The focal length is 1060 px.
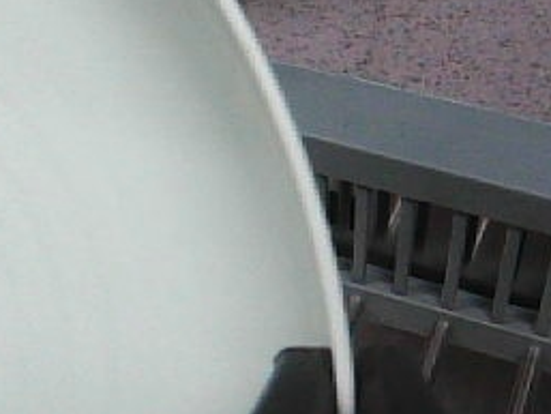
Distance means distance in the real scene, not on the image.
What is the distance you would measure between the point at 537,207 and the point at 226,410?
225mm

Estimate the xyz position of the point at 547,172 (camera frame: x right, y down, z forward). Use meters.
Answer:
(0.092, -0.011, 0.347)

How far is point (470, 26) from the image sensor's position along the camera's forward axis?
41.7 centimetres

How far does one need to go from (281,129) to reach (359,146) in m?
0.239

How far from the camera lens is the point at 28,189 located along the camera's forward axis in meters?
0.153

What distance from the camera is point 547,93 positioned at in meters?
0.385

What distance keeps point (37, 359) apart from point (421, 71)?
0.271 m

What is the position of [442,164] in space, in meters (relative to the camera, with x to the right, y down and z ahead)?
(0.058, -0.014, 0.353)

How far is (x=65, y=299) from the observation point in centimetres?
15.1

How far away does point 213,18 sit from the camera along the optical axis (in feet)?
0.434

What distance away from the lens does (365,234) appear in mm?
383

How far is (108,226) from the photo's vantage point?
0.488 ft

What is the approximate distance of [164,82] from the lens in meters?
0.145

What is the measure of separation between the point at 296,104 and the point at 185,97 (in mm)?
239

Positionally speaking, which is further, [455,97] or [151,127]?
[455,97]

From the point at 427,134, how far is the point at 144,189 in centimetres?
23.0

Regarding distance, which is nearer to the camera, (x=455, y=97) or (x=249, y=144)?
(x=249, y=144)

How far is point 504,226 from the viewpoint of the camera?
356 millimetres

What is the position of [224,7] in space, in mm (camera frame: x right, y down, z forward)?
(-6, -24, 125)
